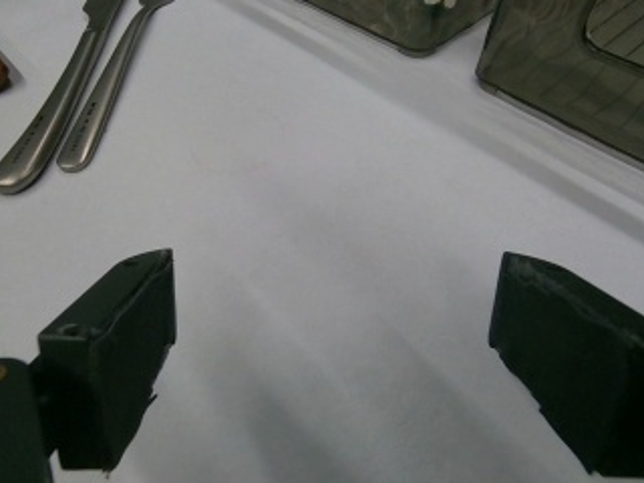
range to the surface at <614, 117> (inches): 6.3
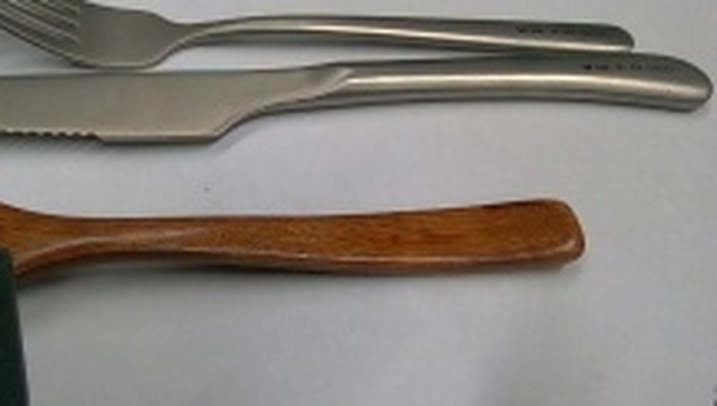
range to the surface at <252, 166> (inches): 6.3
